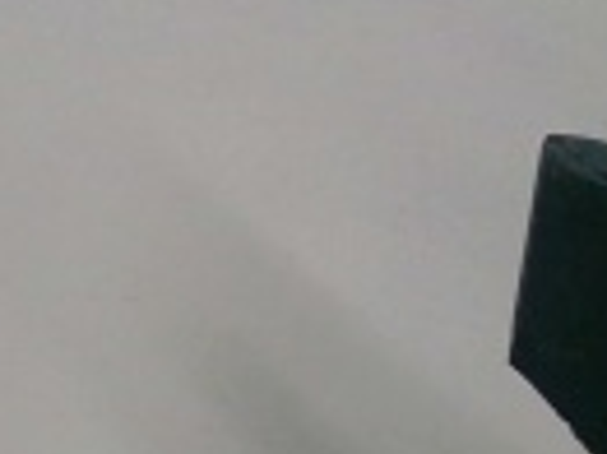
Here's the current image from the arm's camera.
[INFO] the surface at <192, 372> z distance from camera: 16.5 centimetres.
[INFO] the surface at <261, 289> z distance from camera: 17.3 centimetres.
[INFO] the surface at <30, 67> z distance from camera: 20.4 centimetres.
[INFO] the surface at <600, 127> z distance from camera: 18.6 centimetres.
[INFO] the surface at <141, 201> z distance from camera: 18.4 centimetres.
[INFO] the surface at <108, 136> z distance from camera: 19.3 centimetres.
